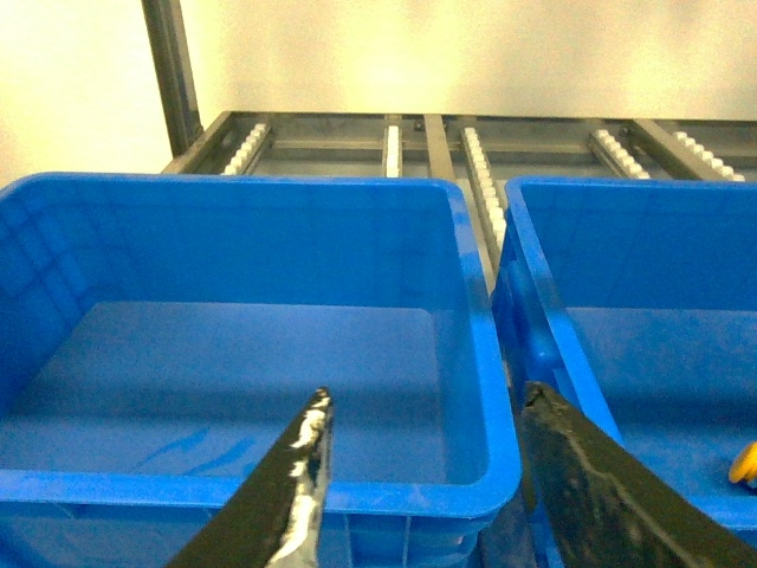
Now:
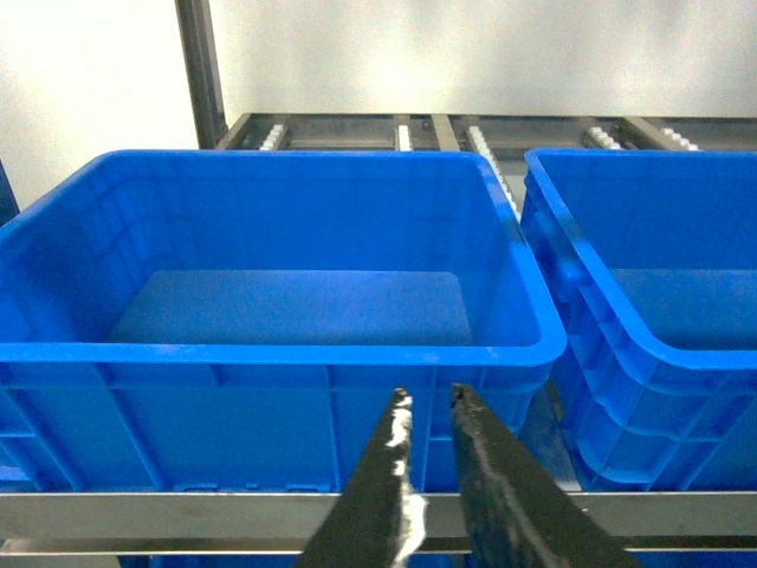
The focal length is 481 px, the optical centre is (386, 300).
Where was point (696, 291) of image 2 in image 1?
[701, 338]
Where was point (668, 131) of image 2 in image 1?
[681, 136]
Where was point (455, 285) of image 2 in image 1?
[428, 325]
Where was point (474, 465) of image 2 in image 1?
on the gripper
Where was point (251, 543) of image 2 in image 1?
out of view
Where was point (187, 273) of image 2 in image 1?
[131, 306]
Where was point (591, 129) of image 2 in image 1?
[598, 132]
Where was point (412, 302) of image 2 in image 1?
[376, 346]
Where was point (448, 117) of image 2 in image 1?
[442, 118]
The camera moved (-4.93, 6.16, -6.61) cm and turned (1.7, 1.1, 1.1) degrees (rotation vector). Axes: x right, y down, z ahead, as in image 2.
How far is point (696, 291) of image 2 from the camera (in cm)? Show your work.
Match in image 1: (701, 338)
Lens distortion: small
Without the rotation = (701, 338) rotated by (-1.7, -1.1, -1.1) degrees = (690, 346)
Disparity in y = 346 - 291 = 55 px
Pixels from centre = 346 - 300 = 46 px
Depth = (focal length * move down - pixels from centre * move ahead) / disparity = (481 * 6.16 - 46 * (-6.61)) / 55 = (2962.96 - (-304.06)) / 55 = 3267.02 / 55 = 59.4 cm
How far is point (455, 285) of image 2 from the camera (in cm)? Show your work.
Match in image 1: (428, 325)
Lens distortion: small
Without the rotation = (428, 325) rotated by (-1.7, -1.1, -1.1) degrees = (419, 339)
Disparity in y = 339 - 285 = 54 px
Pixels from centre = 339 - 300 = 39 px
Depth = (focal length * move down - pixels from centre * move ahead) / disparity = (481 * 6.16 - 39 * (-6.61)) / 54 = (2962.96 - (-257.79)) / 54 = 3220.75 / 54 = 59.6 cm
